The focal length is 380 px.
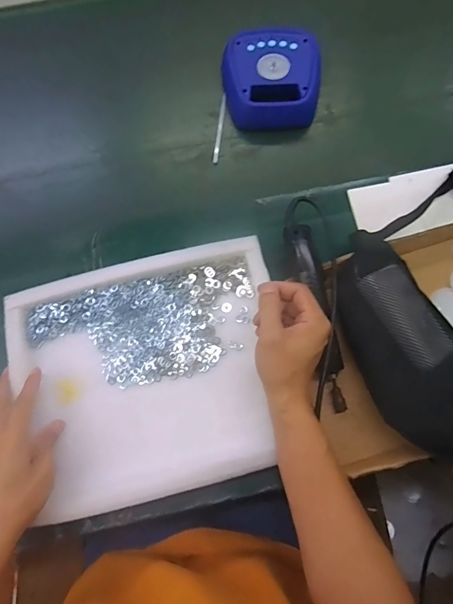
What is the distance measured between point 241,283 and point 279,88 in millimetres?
331

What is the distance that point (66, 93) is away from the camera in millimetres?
845

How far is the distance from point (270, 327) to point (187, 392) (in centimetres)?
15.6

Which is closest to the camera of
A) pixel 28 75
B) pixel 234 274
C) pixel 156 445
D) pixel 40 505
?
pixel 40 505

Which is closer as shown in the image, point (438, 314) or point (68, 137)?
point (438, 314)

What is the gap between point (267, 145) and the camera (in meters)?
0.620

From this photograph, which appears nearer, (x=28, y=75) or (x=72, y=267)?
(x=72, y=267)

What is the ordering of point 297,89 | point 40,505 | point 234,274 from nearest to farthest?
1. point 40,505
2. point 234,274
3. point 297,89

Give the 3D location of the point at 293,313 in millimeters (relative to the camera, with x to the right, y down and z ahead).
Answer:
(78, 13, 436)

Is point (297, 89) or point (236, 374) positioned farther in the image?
point (297, 89)

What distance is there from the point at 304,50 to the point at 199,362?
0.528 meters

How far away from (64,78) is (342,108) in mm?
604

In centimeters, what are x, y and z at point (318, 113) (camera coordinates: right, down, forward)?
(15.3, -31.3, 62.3)

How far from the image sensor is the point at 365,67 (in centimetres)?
82.0

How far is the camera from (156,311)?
51.1cm

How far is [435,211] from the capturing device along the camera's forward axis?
0.561 metres

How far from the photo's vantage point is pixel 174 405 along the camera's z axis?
482 millimetres

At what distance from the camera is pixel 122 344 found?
0.503 meters

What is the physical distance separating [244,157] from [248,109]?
0.071m

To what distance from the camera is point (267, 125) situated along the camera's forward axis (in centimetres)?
60.7

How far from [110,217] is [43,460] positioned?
1.152 feet

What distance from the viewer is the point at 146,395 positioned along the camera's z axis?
0.486m

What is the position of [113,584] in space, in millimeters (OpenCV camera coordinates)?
(-145, 363, 481)
